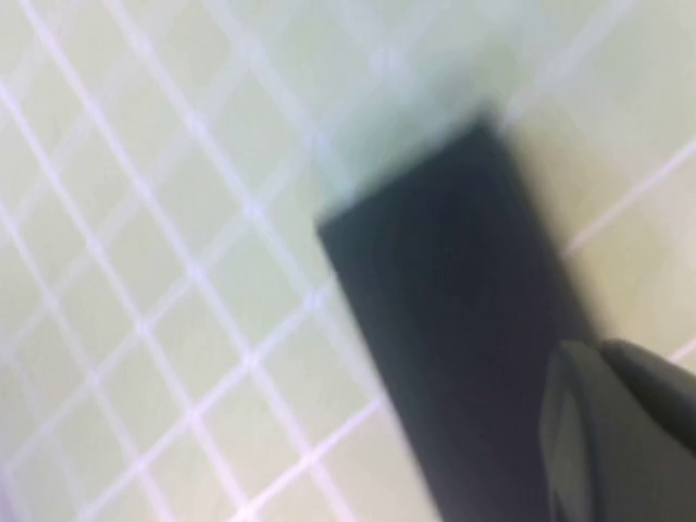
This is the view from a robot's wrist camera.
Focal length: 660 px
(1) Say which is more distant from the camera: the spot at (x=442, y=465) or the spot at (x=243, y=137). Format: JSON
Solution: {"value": "spot at (x=243, y=137)"}
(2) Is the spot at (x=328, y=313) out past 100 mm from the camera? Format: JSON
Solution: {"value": true}
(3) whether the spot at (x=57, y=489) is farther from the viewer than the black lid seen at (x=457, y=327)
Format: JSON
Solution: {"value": true}
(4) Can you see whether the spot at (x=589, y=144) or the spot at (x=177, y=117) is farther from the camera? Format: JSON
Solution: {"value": "spot at (x=177, y=117)"}
